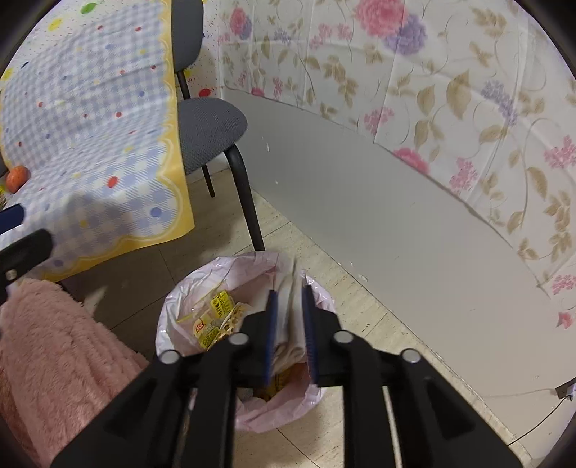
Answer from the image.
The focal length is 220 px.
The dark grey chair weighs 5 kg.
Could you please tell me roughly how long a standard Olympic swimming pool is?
A standard Olympic swimming pool is 50 metres long.
I'm wondering how far the surface at x=326, y=346 is from the bin @ x=180, y=306.
about 30.2 cm
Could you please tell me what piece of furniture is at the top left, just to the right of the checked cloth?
A dark grey chair
Depth of the surface at x=402, y=133 from the viewer?
about 32.8 cm
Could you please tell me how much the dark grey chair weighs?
The dark grey chair weighs 5 kg.
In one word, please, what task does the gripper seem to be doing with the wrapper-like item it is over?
Disposal
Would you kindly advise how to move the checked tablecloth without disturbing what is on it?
Clear the top first, then lift gently
